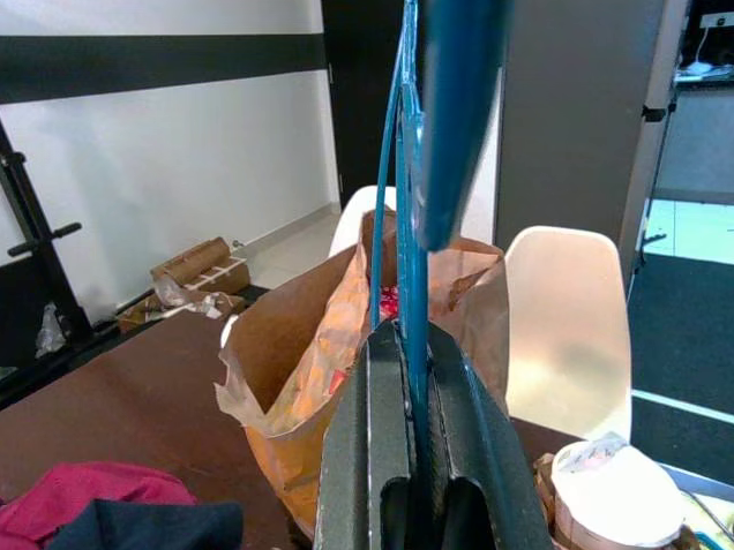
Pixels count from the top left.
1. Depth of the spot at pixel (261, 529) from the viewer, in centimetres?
44 centimeters
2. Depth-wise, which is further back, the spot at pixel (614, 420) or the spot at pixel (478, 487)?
The spot at pixel (614, 420)
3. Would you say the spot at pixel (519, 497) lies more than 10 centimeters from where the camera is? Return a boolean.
False
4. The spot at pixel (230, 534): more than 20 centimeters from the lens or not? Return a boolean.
True
